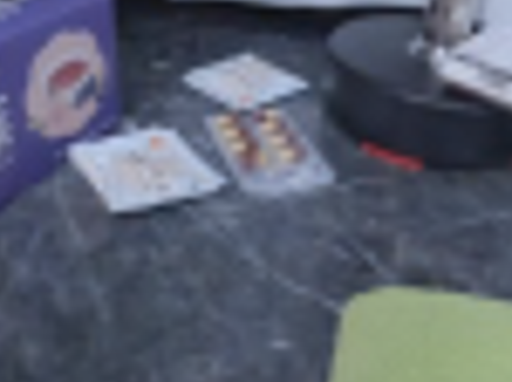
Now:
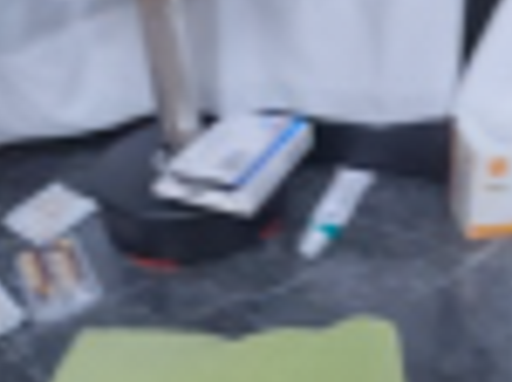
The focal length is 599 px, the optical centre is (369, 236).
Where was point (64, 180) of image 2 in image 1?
[257, 53]
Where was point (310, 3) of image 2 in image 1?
out of view
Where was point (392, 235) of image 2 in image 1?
out of view
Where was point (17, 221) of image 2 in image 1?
[201, 82]
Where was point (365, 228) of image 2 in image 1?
out of view
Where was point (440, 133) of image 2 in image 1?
out of view
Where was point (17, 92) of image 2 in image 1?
out of view
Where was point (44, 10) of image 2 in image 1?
out of view
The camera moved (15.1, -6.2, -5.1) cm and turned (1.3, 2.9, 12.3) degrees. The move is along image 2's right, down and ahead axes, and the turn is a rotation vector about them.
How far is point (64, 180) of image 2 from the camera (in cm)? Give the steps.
Match in image 1: (257, 53)
Lens distortion: too large to triangulate
Depth: about 53.4 cm
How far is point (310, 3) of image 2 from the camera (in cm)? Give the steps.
Match in image 1: out of view, so can't triangulate
Depth: about 43.9 cm
